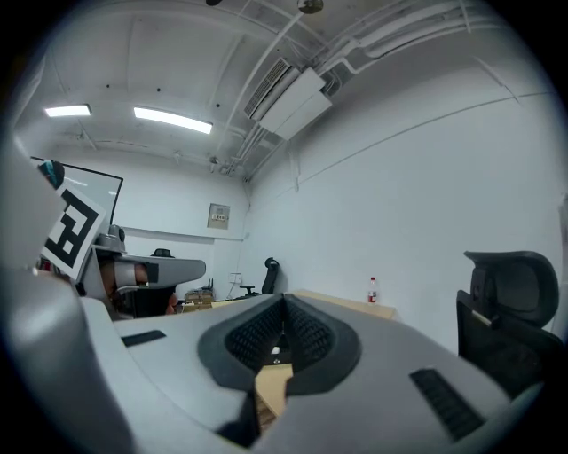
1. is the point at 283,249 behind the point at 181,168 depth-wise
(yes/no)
no
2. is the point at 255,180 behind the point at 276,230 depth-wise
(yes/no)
yes
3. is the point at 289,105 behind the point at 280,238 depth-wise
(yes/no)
no
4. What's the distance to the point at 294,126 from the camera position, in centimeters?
approximately 171 cm
